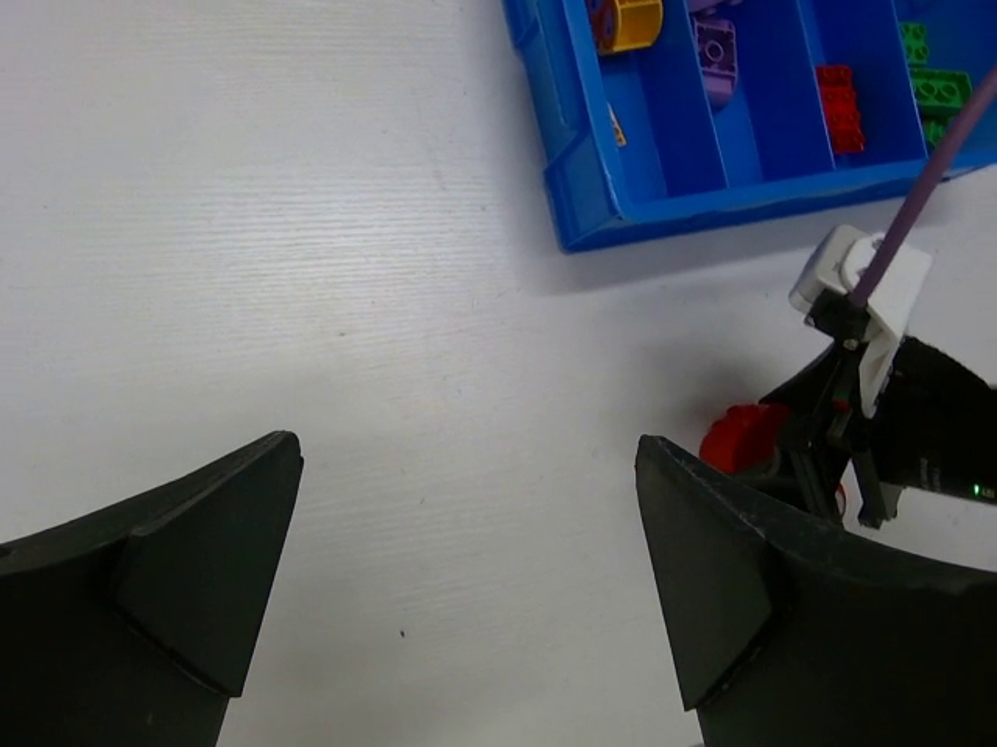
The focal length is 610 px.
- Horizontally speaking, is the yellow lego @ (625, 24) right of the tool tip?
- Yep
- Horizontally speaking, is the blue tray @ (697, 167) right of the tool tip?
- Yep
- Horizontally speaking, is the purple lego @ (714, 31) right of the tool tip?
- Yep
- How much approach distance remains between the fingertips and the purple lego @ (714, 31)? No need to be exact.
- ~36 cm
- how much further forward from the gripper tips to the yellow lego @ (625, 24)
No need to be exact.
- ~32 cm
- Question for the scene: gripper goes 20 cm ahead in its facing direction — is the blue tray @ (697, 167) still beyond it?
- Yep
